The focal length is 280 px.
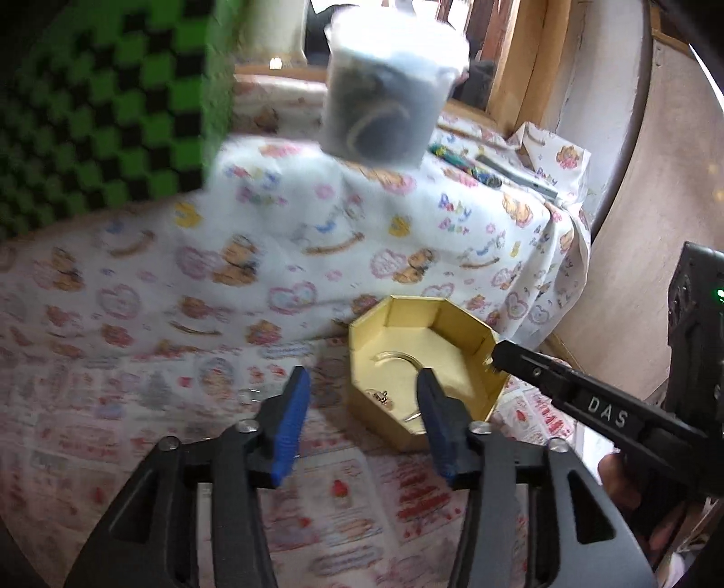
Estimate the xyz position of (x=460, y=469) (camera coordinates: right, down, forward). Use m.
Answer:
(0.027, 0.045, 0.061)

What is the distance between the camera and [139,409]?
14.7 centimetres

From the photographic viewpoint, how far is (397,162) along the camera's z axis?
6.50 inches

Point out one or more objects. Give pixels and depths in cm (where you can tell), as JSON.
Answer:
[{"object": "printed cloth", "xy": [136, 407], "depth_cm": 14.6}, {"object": "raised teddy-bear cloth", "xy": [317, 217], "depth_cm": 15.7}, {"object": "gold octagonal box", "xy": [423, 358], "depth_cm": 23.6}, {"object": "small gold earring", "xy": [383, 398]}, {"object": "thin bangle", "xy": [398, 355]}]

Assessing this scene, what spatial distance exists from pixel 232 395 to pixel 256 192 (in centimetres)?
14.1

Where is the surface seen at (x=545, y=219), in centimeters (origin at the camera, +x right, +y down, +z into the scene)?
(18.1, -8.1, 22.0)

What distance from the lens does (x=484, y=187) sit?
19.2 cm

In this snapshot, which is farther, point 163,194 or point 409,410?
point 409,410

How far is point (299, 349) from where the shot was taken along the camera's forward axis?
8.78 inches

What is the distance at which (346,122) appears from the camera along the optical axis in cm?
14.6

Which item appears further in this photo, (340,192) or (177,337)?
(177,337)

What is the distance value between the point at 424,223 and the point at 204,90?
15.3 centimetres

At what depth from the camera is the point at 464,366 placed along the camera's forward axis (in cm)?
23.4

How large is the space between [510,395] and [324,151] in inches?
10.22

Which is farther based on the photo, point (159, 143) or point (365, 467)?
point (365, 467)

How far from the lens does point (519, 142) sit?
0.925 ft

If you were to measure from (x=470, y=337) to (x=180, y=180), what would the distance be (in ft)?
0.80

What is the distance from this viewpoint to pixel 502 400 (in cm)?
22.3
